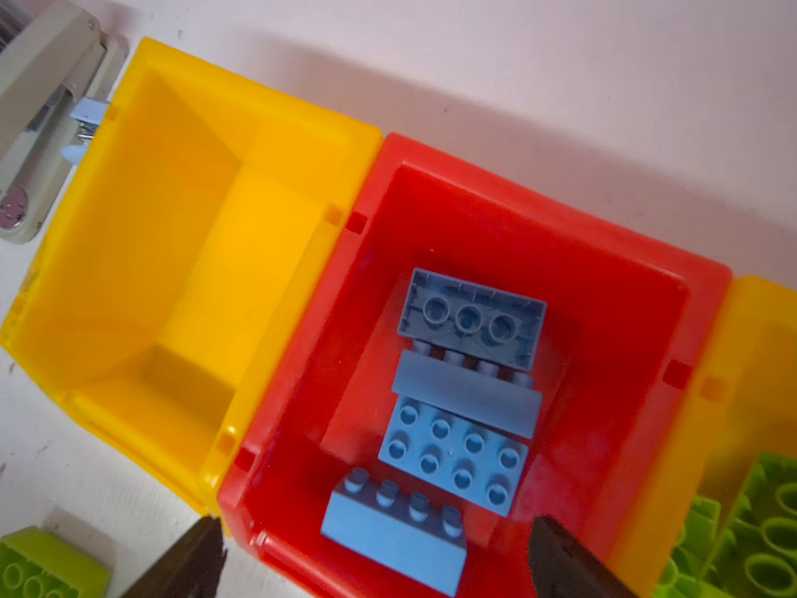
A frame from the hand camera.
If you push the yellow bin located at (203, 213) toward the centre of the photo, on which side of it are you, right or left?
A. right B. left
=> B
Does the yellow bin located at (203, 213) fall inside the left half of the frame?
A. yes B. no
=> A
